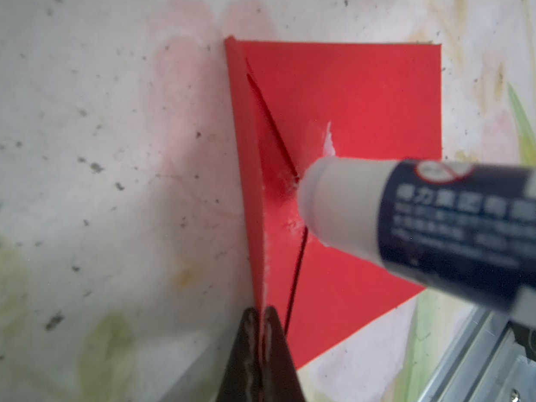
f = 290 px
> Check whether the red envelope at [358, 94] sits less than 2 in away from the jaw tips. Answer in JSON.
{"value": false}
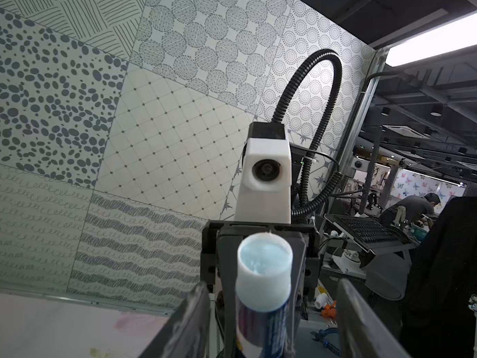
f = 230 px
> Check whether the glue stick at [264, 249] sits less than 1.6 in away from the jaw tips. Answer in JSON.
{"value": true}
